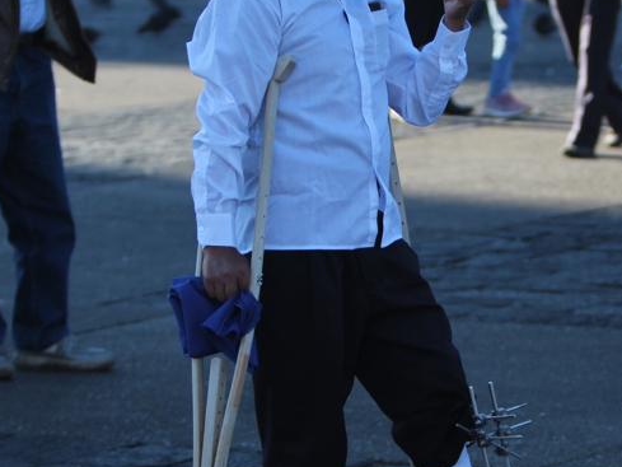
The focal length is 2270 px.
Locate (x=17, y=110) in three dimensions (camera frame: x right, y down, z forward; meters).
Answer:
(-1.05, -0.44, 8.13)

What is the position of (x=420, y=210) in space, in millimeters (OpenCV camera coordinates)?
(549, -115, 11393)

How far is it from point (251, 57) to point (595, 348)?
3.50 m

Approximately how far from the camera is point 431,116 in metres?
5.52

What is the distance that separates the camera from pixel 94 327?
9.02m

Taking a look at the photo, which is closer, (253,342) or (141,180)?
(253,342)

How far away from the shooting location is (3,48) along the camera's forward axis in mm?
7970

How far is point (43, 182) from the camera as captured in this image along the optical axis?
829 cm

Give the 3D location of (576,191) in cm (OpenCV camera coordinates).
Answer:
(139, -22, 1181)

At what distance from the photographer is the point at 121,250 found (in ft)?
34.9

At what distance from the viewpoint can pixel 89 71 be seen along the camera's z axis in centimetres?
839

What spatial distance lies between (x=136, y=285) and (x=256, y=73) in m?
4.76

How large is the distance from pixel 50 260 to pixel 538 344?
1818 mm

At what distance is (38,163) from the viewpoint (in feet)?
27.0

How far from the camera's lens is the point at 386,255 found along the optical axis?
17.3ft

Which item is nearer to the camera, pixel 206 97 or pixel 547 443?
pixel 206 97

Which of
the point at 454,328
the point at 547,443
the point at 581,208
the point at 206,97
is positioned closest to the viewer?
the point at 206,97

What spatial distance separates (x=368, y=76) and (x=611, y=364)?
3017mm

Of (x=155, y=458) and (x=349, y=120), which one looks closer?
(x=349, y=120)

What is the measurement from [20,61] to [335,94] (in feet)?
10.3

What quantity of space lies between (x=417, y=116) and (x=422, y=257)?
475cm

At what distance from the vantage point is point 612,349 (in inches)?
325

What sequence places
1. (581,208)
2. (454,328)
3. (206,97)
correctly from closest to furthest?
(206,97) → (454,328) → (581,208)
